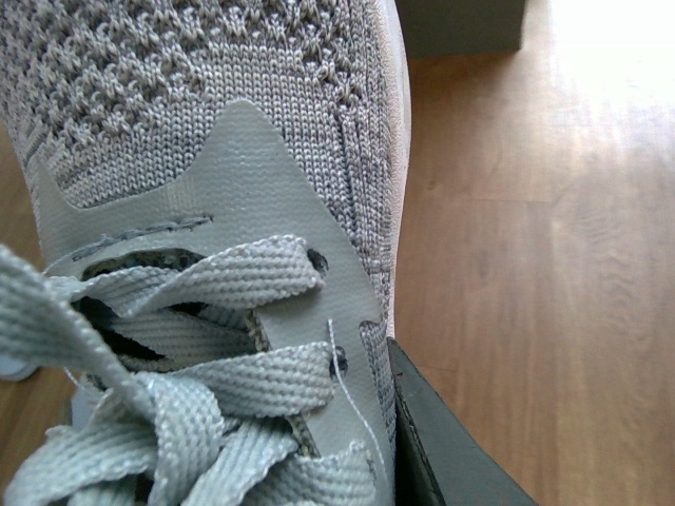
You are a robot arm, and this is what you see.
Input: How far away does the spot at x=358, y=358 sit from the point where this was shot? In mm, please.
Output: 73
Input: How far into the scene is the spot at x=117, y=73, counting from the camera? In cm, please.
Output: 7.2
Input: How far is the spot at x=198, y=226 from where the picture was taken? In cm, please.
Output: 6.9
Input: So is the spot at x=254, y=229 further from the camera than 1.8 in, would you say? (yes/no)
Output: yes
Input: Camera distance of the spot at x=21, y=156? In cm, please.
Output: 8.7
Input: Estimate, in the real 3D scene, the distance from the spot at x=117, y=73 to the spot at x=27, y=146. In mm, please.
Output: 29
